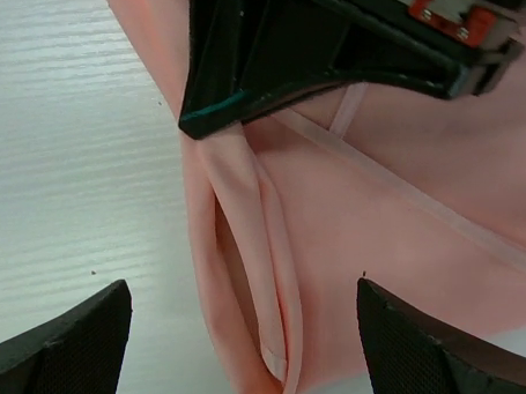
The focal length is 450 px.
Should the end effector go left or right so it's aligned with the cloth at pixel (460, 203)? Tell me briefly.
Aligning the TCP with the cloth at pixel (460, 203) requires a shift to the right.
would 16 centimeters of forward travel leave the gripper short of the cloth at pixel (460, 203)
No
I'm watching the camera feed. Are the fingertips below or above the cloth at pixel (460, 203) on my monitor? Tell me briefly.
In the image, the fingertips are below the cloth at pixel (460, 203).
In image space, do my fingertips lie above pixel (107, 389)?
Yes.
